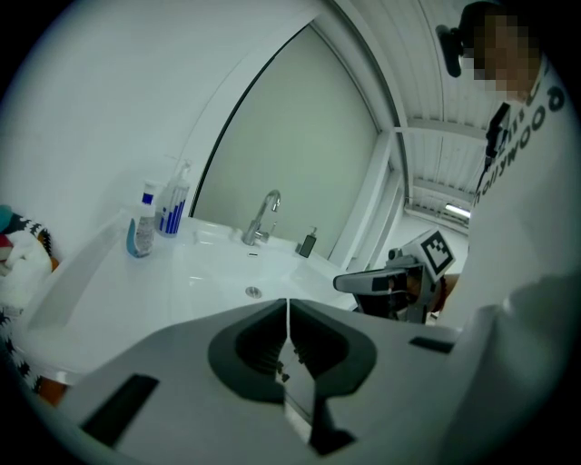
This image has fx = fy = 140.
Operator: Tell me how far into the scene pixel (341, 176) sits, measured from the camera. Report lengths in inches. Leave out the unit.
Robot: 49.4
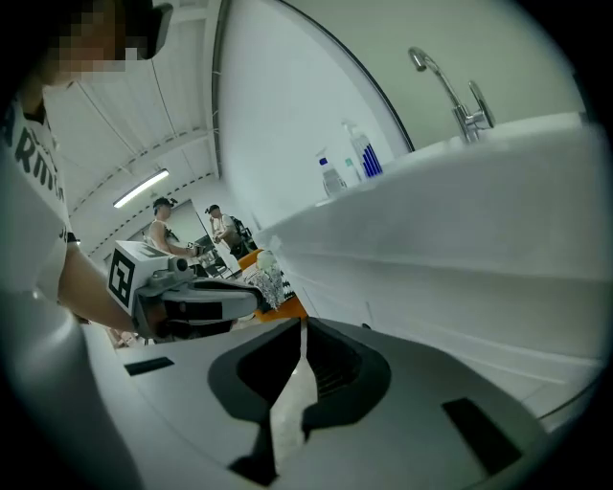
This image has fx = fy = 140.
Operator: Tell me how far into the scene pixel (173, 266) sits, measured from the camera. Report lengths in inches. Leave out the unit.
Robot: 6.2
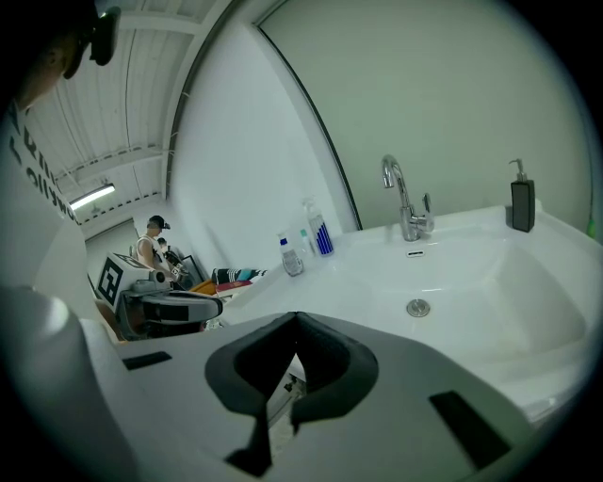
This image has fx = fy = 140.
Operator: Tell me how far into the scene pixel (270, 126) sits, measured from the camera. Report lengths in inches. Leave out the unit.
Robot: 22.6
